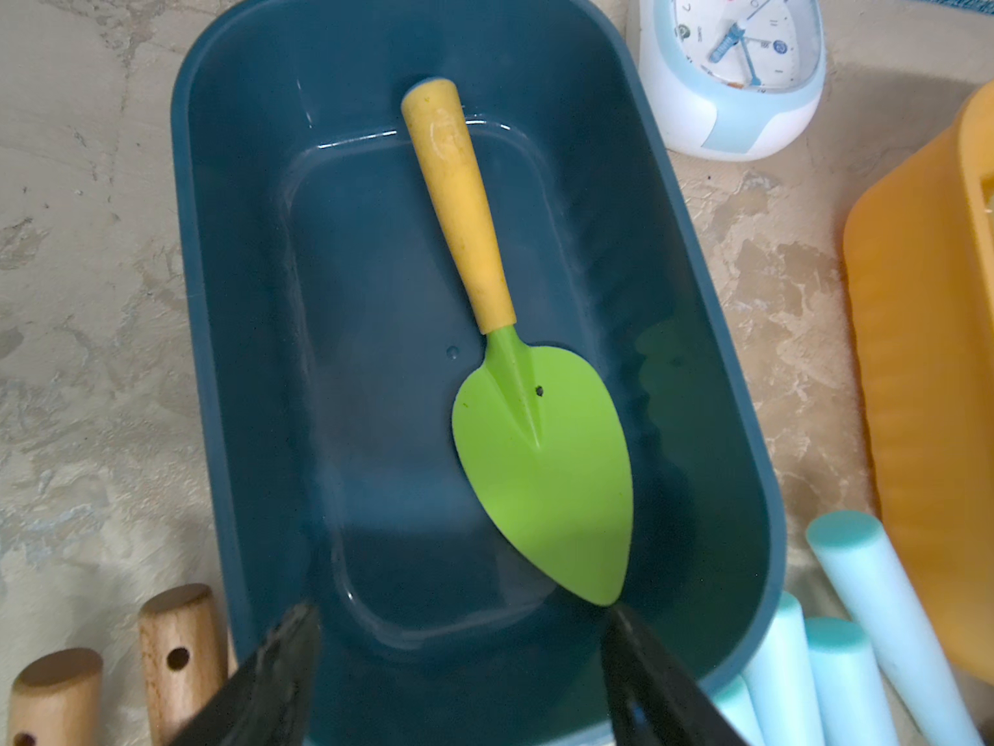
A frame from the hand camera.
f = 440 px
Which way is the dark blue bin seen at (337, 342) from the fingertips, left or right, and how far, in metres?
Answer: left 0.059 metres
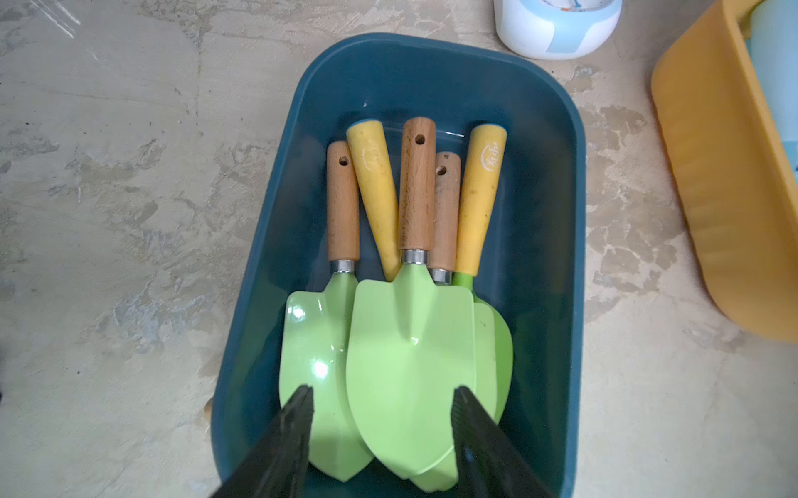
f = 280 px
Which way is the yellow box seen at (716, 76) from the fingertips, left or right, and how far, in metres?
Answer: right 0.213 metres
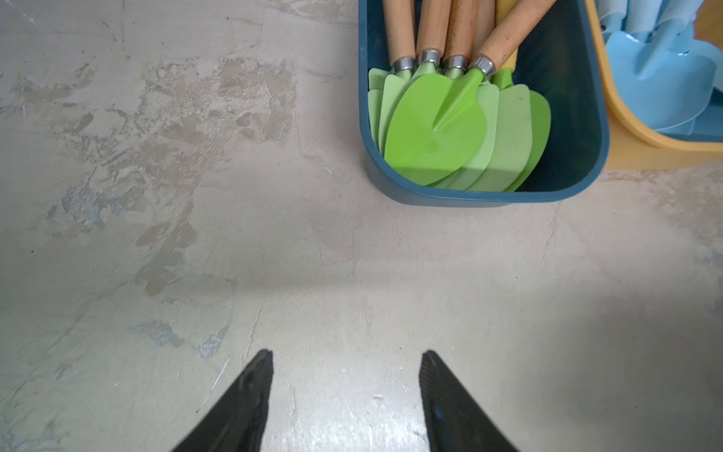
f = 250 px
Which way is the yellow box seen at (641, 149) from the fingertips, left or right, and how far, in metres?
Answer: right 0.206 metres
